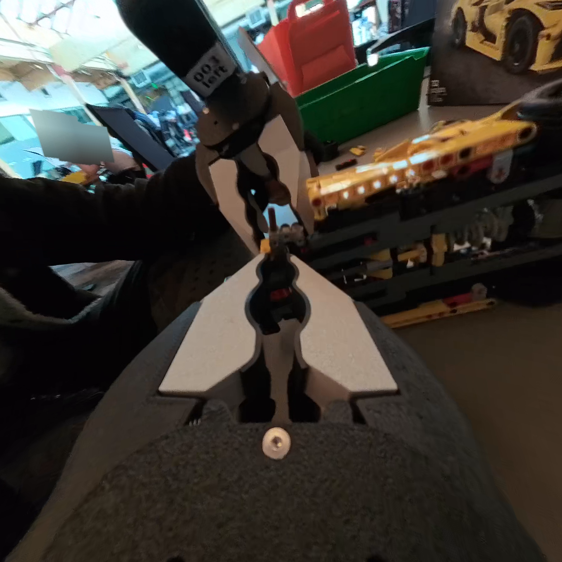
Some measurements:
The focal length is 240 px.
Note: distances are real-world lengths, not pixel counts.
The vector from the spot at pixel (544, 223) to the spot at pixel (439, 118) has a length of 46.6 centimetres.
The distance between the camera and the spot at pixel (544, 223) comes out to 13.2 centimetres.
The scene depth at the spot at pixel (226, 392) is 6.6 centimetres.
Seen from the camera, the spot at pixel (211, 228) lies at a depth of 39.9 centimetres.
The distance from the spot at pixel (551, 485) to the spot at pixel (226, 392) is 16.2 centimetres.
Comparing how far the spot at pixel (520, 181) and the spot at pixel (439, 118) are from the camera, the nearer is the spot at pixel (520, 181).
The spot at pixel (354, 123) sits 52.6 centimetres from the camera.
